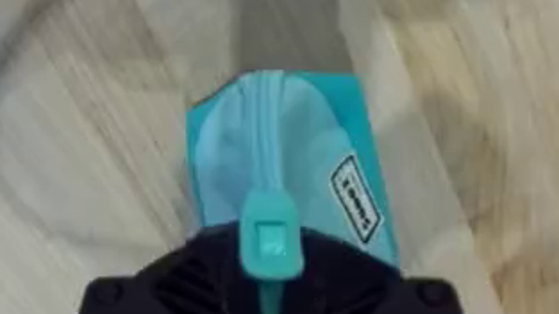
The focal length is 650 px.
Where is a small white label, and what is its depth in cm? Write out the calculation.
Position in the image: (350, 188)
Edges: (339, 164), (371, 235)
Span in the image = √((371 - 339)² + (235 - 164)²) = 78 px
Real span ≈ 2.8 cm
Depth = focal length · real span / span in the image = 650 · 2.8 / 78 = 23.3 cm
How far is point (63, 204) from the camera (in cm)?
30.3
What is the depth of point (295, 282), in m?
0.18
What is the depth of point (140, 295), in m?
0.16
